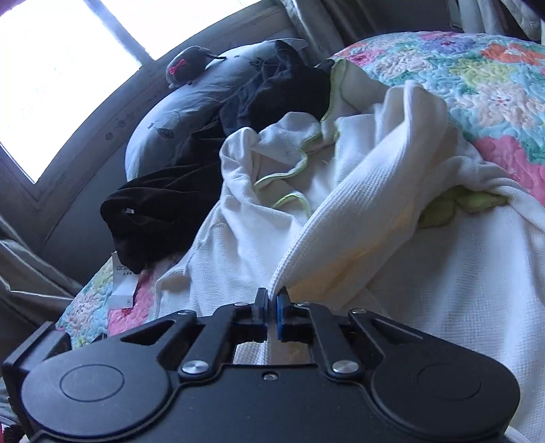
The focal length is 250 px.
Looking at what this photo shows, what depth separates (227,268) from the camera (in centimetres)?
28.3

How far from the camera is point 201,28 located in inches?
31.73

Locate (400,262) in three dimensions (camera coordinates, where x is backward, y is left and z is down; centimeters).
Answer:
(-18.7, -10.7, 2.2)

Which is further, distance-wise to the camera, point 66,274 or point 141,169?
point 66,274

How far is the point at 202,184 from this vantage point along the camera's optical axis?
15.88 inches

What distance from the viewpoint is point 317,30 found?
0.784 metres

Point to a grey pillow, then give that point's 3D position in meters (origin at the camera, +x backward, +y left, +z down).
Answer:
[191, 112], at (-0.599, 0.212, -0.331)

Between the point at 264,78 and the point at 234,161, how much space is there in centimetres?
26.1

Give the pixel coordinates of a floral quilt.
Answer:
(477, 85)

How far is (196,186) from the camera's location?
0.404 meters

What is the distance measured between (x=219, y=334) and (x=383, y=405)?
0.052 m

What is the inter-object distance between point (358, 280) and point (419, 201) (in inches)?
3.47

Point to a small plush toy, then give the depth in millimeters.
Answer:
(187, 66), 628 millimeters

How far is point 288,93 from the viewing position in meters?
0.352

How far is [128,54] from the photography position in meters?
0.702

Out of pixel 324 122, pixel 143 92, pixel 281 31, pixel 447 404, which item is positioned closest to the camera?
pixel 447 404

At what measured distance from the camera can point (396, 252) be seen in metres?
0.195

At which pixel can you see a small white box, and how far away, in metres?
(124, 286), 0.441 metres

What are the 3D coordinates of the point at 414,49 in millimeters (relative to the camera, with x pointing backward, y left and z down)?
(-420, -359, -464)

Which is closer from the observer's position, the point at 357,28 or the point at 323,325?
the point at 323,325

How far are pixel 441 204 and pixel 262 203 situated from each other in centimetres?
20.8
